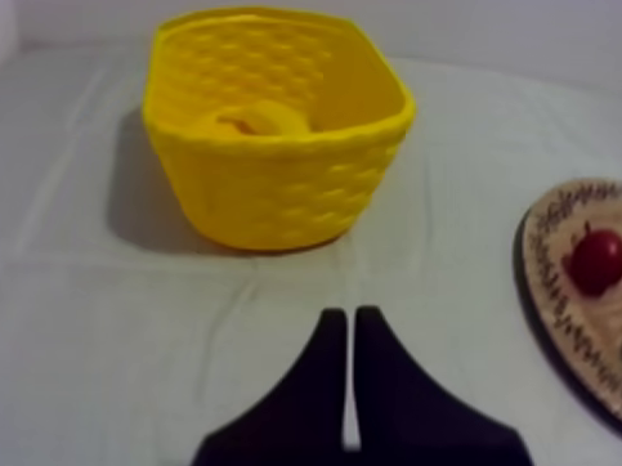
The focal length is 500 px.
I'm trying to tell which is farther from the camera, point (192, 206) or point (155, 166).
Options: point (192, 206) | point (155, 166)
point (155, 166)
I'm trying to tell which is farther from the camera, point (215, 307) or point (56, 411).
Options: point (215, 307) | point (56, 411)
point (215, 307)
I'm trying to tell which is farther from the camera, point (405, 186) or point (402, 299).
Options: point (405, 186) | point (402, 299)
point (405, 186)
